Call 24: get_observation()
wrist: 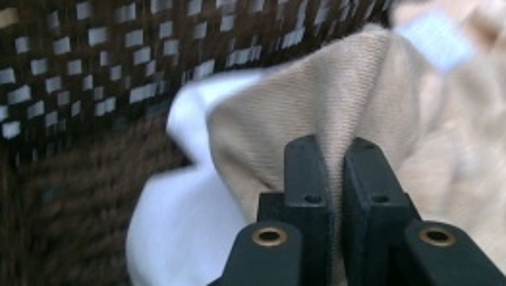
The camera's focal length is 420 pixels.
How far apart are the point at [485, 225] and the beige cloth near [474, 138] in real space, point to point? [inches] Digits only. 1.5
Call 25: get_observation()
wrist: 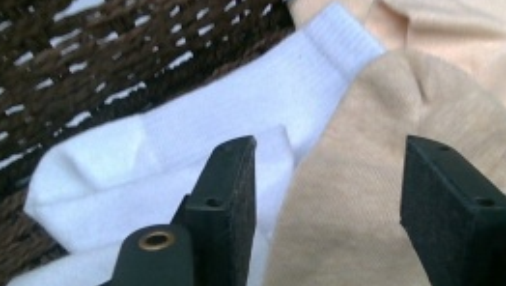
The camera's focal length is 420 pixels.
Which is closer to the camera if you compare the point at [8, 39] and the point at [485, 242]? point at [485, 242]
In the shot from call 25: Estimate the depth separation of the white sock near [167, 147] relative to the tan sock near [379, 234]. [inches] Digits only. 1.7
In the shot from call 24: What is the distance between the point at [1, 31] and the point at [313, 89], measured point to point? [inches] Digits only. 4.7
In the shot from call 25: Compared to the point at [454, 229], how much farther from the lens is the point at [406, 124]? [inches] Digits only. 2.9
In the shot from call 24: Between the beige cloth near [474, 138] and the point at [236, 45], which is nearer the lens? beige cloth near [474, 138]
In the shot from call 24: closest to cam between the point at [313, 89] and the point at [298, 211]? point at [298, 211]
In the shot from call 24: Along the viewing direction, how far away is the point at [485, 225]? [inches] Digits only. 5.8
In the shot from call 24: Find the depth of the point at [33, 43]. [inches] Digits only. 6.5
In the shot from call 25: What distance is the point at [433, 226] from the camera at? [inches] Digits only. 3.2
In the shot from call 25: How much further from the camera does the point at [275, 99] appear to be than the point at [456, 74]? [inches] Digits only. 1.3
